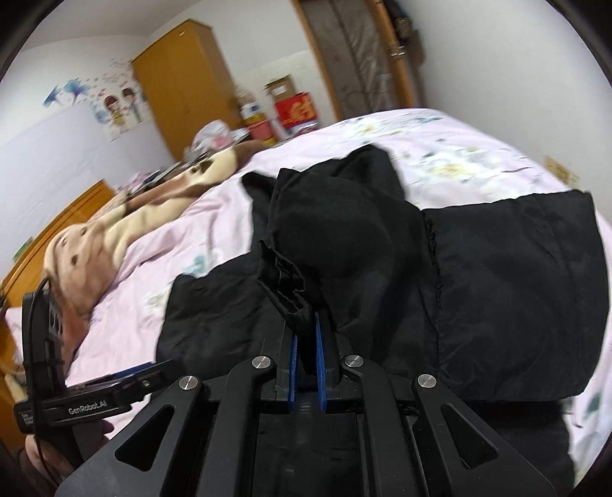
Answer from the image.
(1) Which is the closer of the two, the surface at (346, 88) or the surface at (254, 229)?
Solution: The surface at (254, 229) is nearer.
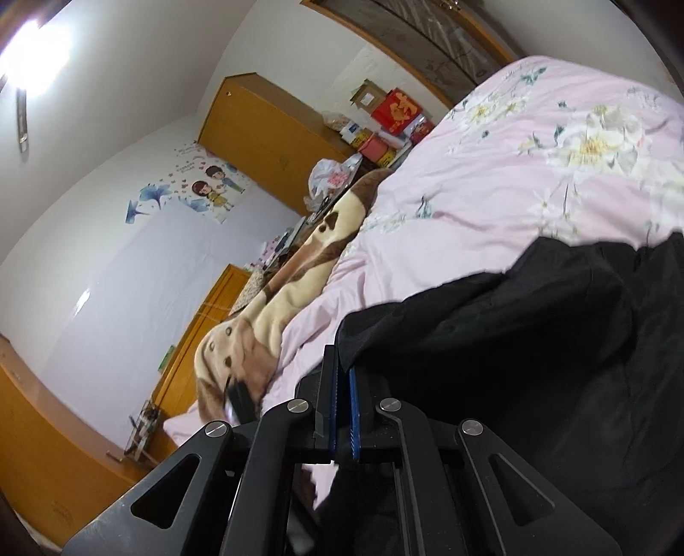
(2) Which is the closer of the two, the surface at (511, 162) or the surface at (475, 128)?
Solution: The surface at (511, 162) is nearer.
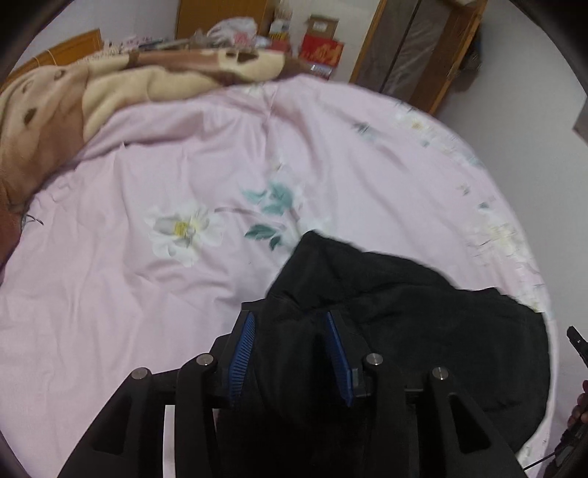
(3) Which is the closer of the two, the surface at (164, 153) or the surface at (378, 364)?
Solution: The surface at (378, 364) is nearer.
